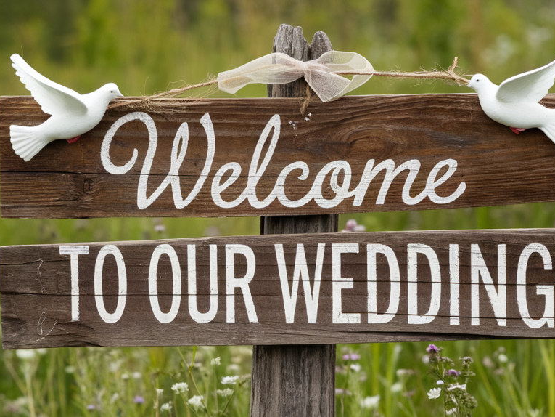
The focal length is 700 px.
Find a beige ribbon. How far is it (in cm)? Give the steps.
Pixel: (297, 70)
Opposite edges: (217, 75), (373, 70)
Apparent size = √((373 − 217)² + (75 − 70)²) = 156 px
Actual size ≈ 15.6 cm
Distance = focal length × actual size / apparent size = 700 × 15.6 / 156 = 70.0 cm
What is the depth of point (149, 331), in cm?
68.7
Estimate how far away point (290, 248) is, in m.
0.685
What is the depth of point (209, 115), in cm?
68.7
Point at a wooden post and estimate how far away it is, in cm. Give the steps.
Pixel: (295, 363)
Opposite edges: (292, 414), (298, 27)
Apparent size = √((298 − 292)² + (414 − 27)²) = 387 px
Actual size ≈ 39.3 cm
Distance = focal length × actual size / apparent size = 700 × 39.3 / 387 = 71.1 cm
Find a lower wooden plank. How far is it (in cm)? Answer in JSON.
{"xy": [306, 309], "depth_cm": 68.6}
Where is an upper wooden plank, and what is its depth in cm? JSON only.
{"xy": [306, 143], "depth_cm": 68.7}
